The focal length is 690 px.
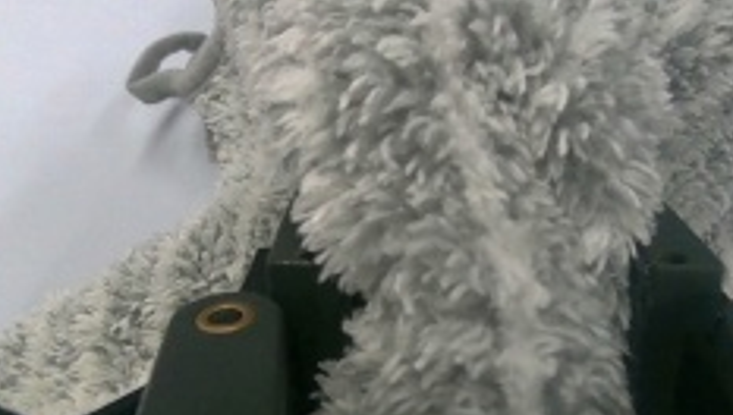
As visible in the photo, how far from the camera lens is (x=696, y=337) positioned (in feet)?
0.25

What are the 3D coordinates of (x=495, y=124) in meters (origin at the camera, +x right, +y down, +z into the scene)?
(0.015, -0.009, 0.077)

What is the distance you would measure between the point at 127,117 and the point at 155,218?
3.8 centimetres

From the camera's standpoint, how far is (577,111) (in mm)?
81

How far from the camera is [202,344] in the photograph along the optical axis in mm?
73

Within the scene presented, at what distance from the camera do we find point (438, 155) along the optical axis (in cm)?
7.6

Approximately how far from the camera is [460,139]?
0.08 meters

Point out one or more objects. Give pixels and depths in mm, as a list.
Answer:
- shaggy grey-and-white cloth [495,161]: 76 mm

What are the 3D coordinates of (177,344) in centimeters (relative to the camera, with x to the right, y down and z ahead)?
(-2.0, 1.4, 7.3)

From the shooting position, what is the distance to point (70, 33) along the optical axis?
0.24 meters

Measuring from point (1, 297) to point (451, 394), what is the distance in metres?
0.17

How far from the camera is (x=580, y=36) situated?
0.08 metres

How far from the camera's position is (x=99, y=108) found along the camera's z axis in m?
0.23

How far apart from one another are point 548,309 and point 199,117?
6.81 inches

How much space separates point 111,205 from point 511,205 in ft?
0.53
